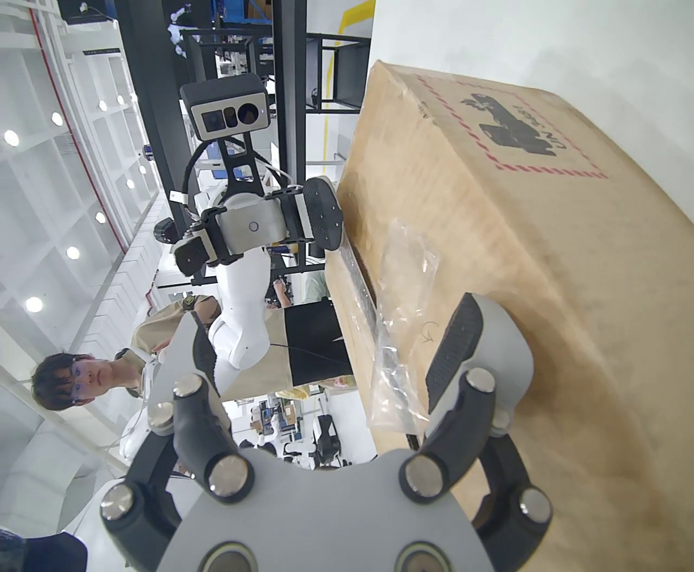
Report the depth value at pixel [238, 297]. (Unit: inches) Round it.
approx. 17 in
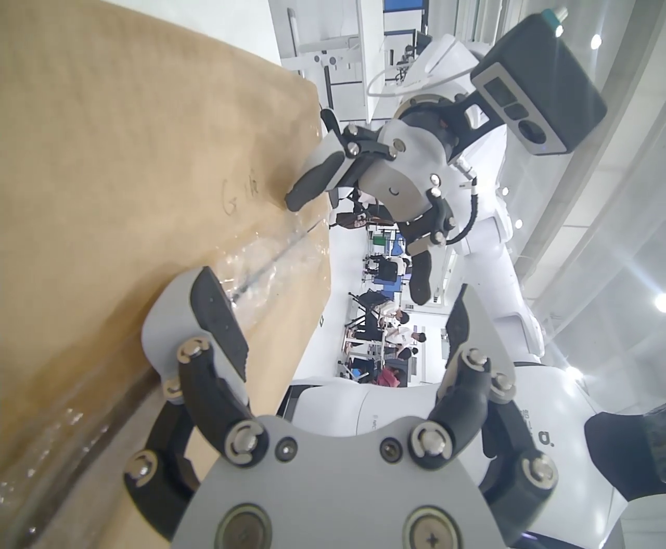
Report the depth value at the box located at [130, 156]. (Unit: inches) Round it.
approx. 3 in
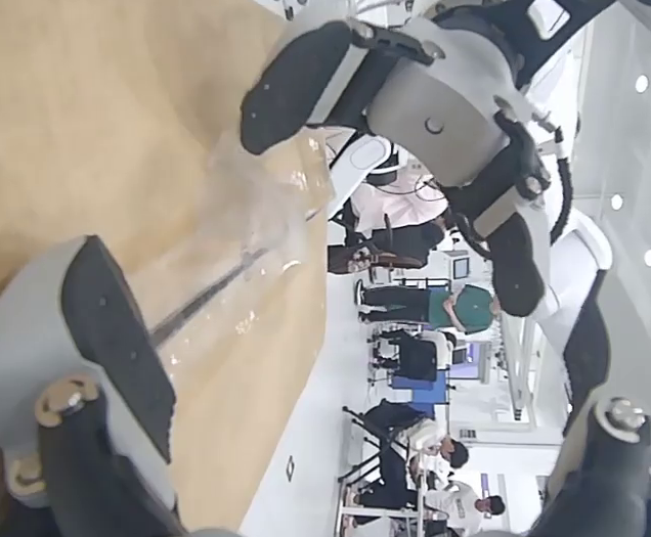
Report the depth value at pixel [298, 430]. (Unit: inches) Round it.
approx. 135 in
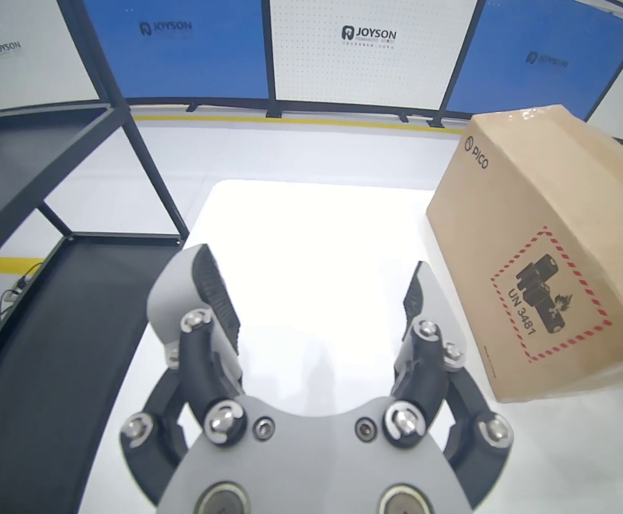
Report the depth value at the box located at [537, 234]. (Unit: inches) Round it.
approx. 8 in
